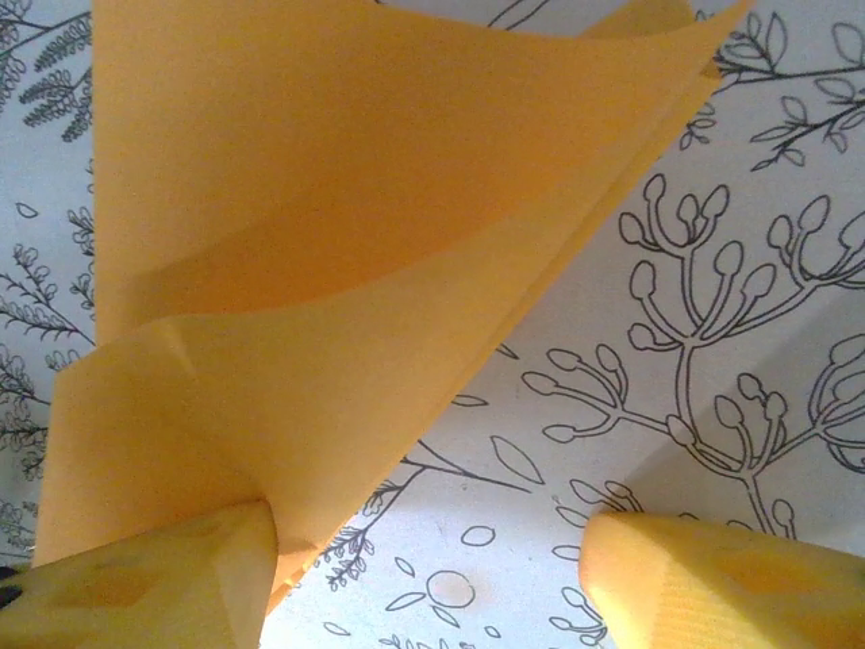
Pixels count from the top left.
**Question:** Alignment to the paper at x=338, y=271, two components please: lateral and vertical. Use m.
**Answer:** 0.016 meters to the left, 0.045 meters up.

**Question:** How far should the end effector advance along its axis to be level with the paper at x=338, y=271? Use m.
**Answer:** 0.008 meters.

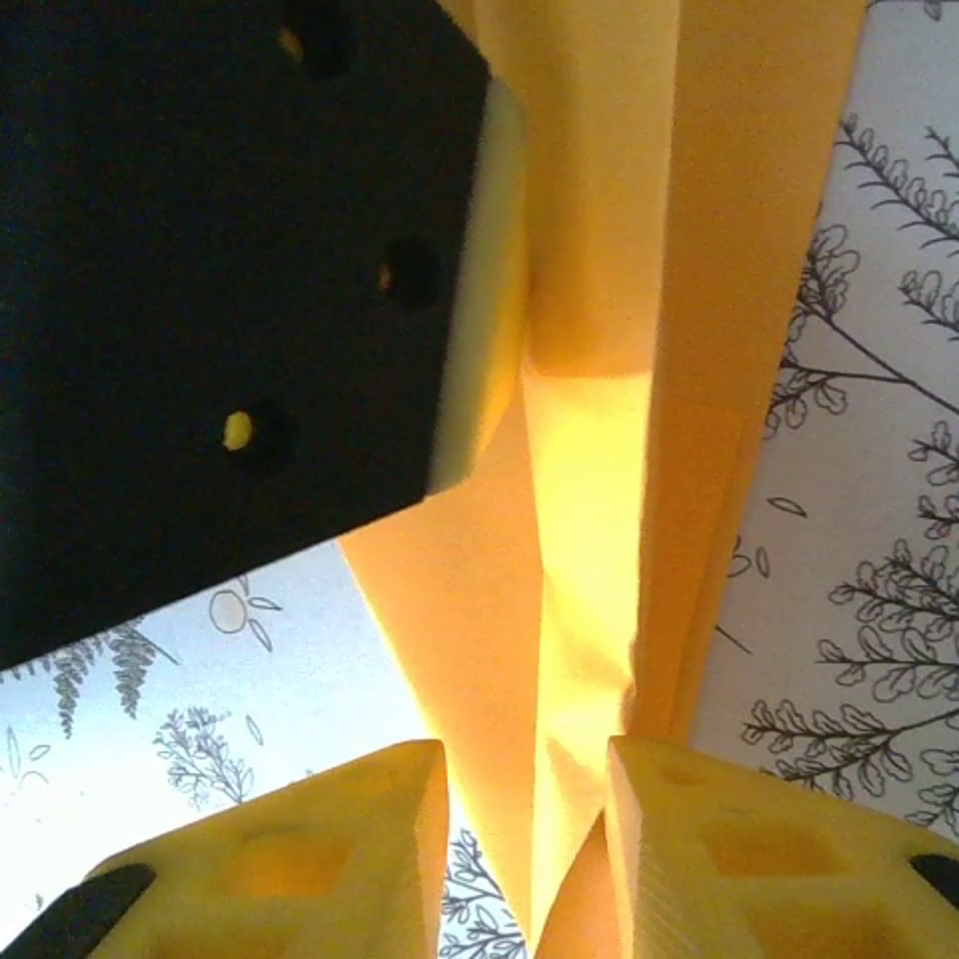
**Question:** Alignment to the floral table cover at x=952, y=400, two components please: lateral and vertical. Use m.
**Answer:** 0.052 meters to the right, 0.040 meters up.

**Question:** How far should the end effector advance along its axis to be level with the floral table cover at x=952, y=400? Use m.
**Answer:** 0.020 meters.

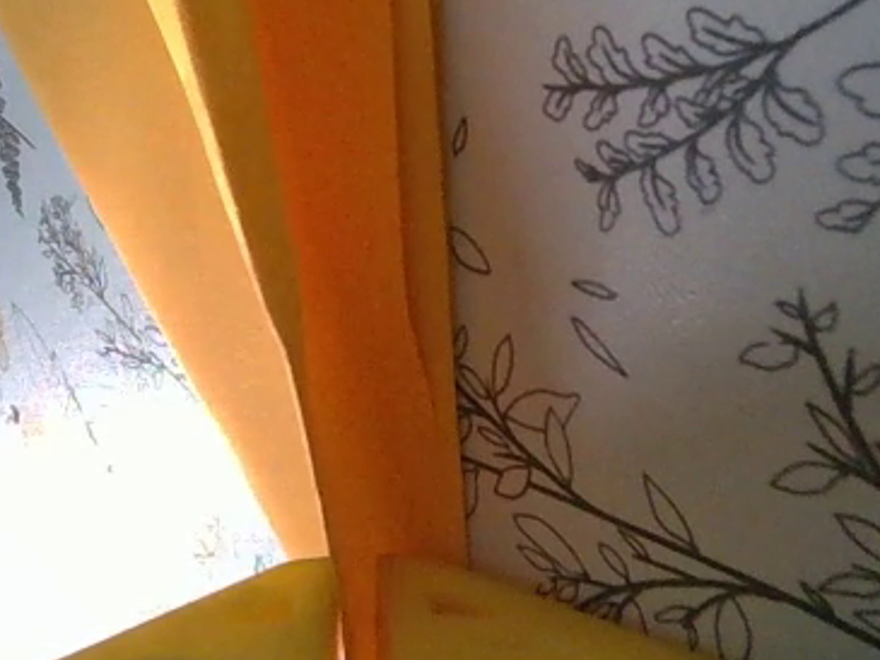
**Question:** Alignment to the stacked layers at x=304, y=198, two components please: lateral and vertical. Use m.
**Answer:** 0.005 meters to the left, 0.042 meters up.

